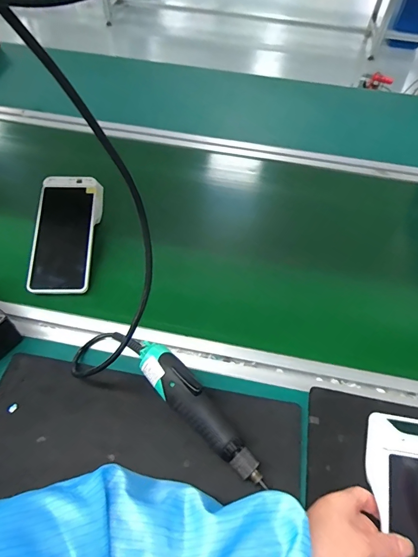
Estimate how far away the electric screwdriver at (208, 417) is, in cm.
39.7
